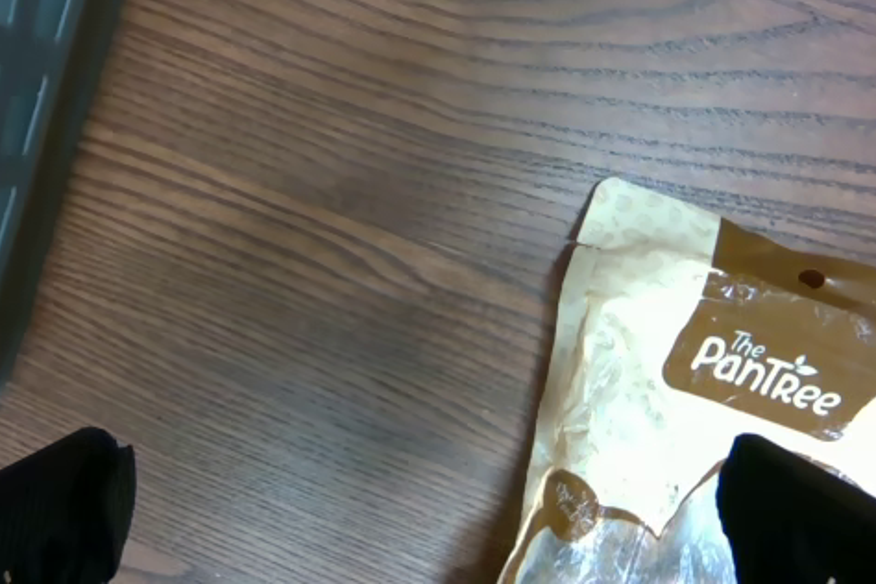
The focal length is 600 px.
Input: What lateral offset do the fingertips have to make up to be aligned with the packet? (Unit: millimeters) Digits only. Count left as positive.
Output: -110
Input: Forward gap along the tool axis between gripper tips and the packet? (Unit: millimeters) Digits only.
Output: 101
